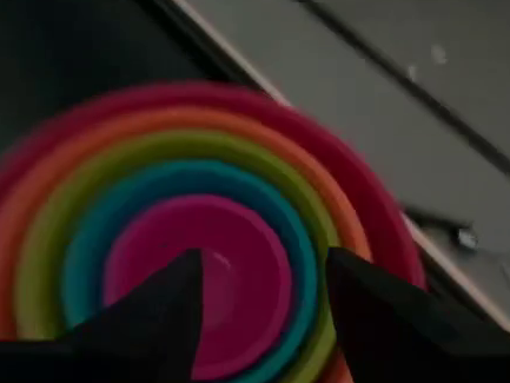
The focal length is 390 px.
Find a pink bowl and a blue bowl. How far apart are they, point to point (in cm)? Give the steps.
Pink bowl: at (201, 220), depth ≈ 25.3 cm
Blue bowl: at (170, 179), depth ≈ 25.2 cm
Gap across the image ≈ 3.4 cm
Depth gap = 25.3 - 25.2 = 0.1 cm
Total distance = sqrt(gap across the image^2 + depth gap^2) = sqrt(3.4^2 + 0.1^2) = 3.4 cm
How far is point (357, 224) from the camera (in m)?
0.210
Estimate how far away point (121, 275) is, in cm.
23.0
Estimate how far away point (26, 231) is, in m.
0.215
